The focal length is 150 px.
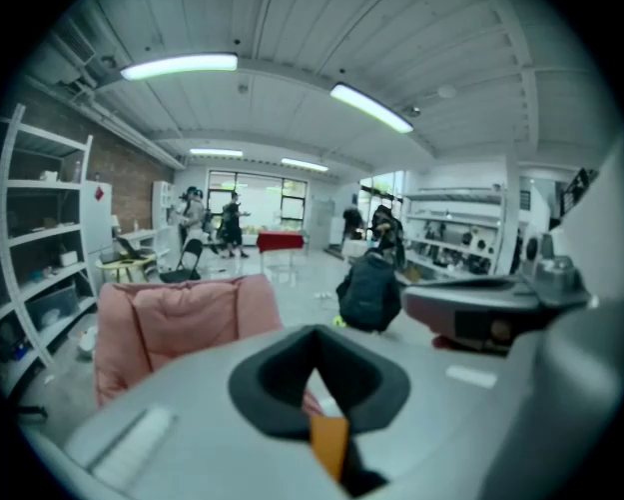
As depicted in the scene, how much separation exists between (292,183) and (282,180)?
1.189ft

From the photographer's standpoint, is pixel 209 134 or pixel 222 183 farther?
pixel 222 183

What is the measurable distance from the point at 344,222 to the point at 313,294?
3.94 metres

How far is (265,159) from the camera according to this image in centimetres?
415.4

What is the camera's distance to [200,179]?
3836 mm

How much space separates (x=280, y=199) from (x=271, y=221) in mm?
829

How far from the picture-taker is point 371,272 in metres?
1.25

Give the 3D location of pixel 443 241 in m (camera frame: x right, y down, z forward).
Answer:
(2.234, -0.152, 2.066)

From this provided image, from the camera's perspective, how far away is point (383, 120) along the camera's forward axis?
1450 mm

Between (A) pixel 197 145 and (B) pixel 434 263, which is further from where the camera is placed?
(A) pixel 197 145

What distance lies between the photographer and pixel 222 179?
429.6 cm

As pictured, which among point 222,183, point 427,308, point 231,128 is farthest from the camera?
point 222,183

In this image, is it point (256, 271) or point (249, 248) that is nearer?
point (256, 271)

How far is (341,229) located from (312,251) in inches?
58.39

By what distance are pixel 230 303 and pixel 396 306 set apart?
4.304ft

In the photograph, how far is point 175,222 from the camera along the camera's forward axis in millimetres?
3204

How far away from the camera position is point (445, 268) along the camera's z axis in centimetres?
198.9

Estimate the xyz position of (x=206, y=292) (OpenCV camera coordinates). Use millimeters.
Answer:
(-363, 145, 444)

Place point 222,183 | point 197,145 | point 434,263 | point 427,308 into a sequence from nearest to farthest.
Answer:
point 427,308, point 434,263, point 197,145, point 222,183

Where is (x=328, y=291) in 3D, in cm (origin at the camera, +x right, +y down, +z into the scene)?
(27.7, 67.9, 239.5)

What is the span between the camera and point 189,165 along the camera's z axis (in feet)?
11.74

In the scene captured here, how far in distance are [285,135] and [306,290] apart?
3192mm

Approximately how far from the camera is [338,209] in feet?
18.19
